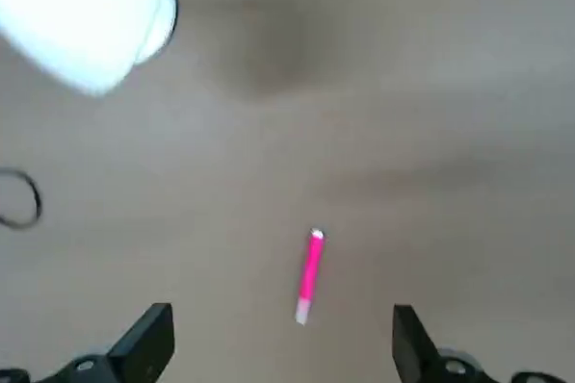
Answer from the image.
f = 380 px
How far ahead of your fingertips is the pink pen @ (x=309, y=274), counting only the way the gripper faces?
Something like 0.332 m.

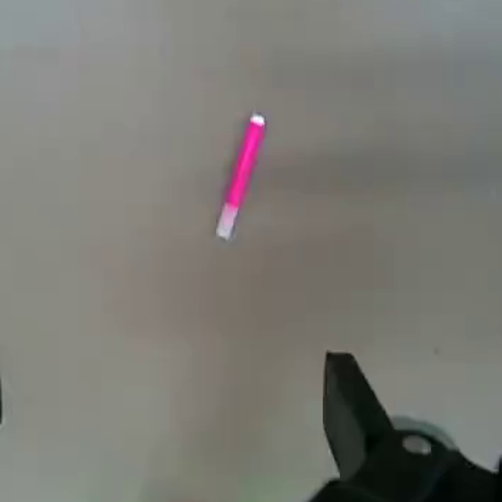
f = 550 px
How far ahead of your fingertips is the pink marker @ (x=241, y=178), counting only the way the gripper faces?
Something like 0.420 m.

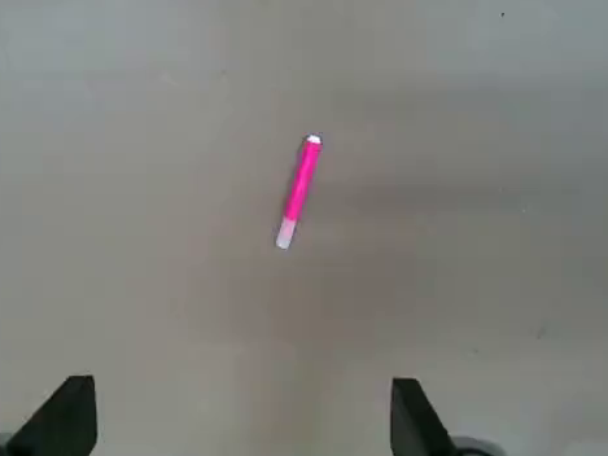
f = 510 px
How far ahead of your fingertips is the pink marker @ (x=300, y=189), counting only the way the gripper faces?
Something like 0.415 m.

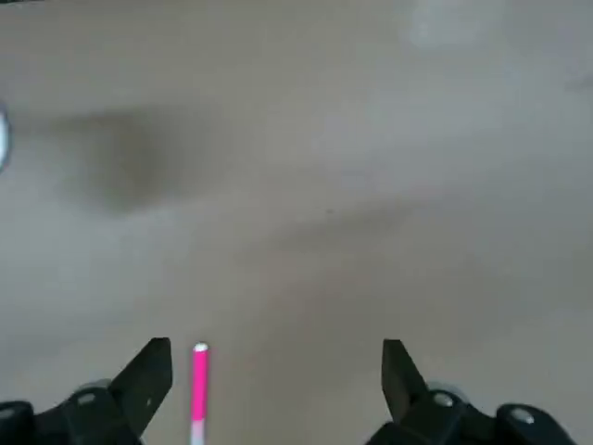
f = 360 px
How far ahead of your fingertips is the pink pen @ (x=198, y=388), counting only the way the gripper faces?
Something like 0.271 m.

